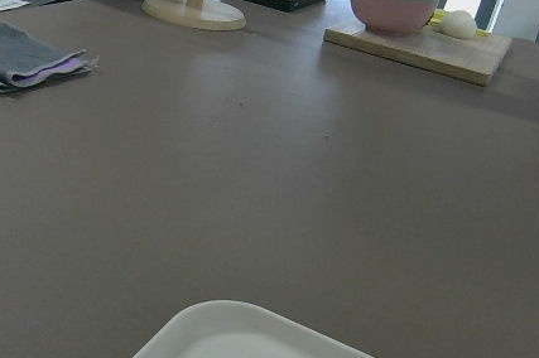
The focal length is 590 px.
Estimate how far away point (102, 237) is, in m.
0.347
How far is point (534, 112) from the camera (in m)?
0.719
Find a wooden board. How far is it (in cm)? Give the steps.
Position in the image: (472, 61)
Edge pixels: (328, 28), (500, 62)
Size in the image = sqrt((500 - 328)^2 + (62 - 28)^2) = 175 px
Physical size: about 25.4 cm
Depth = focal length * physical size / size in the image = 590 * 25.4 / 175 = 85.6 cm
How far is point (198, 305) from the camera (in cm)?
28.6
